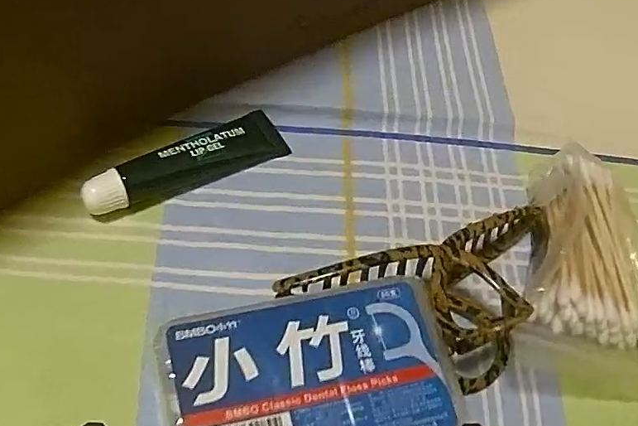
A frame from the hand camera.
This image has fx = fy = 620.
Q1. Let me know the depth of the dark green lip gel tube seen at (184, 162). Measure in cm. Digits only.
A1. 22.5

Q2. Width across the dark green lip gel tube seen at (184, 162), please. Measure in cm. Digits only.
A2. 2.0

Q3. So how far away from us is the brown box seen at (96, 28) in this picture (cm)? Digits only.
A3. 17.9

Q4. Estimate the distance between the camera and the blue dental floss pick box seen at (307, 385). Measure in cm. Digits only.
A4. 16.7

